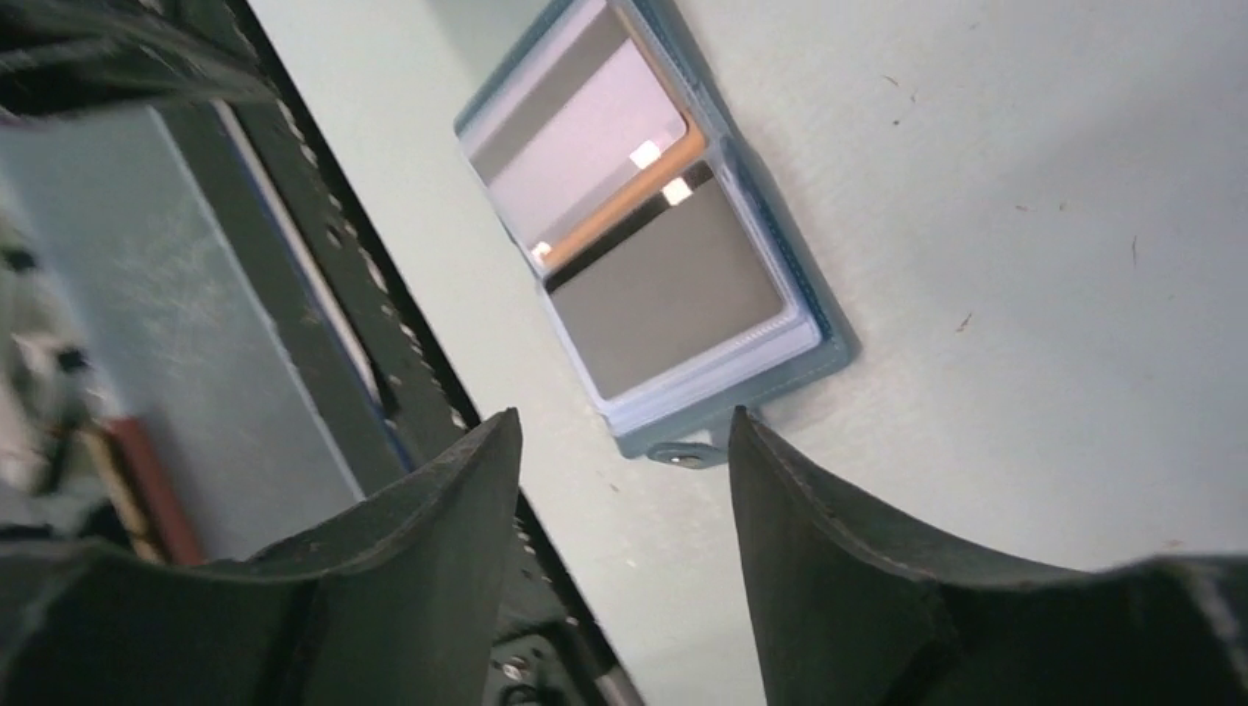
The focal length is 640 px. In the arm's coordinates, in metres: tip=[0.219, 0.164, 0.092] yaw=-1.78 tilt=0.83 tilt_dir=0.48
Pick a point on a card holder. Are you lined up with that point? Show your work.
Card holder: at (682, 294)
Spot straight below the gripper: (751, 353)
Error right in the picture ≈ -0.026 m
Error up in the picture ≈ 0.017 m
Picture right, in the arm's axes = (cos(yaw), sin(yaw)) = (cos(-1.78), sin(-1.78)) = (-0.208, -0.978)
Picture up, in the arm's axes = (-sin(yaw), cos(yaw)) = (0.978, -0.208)
Move = error right · picture right + error up · picture up = -0.026 · (-0.208, -0.978) + 0.017 · (0.978, -0.208) = (0.022, 0.022) m
New position = tip + move = (0.219, 0.164) + (0.022, 0.022) = (0.241, 0.186) m
Distance to move = √(0.022² + 0.022²) = 0.031 m
Lined up (within 0.02 m)? 0.031 ≥ 0.02, so no
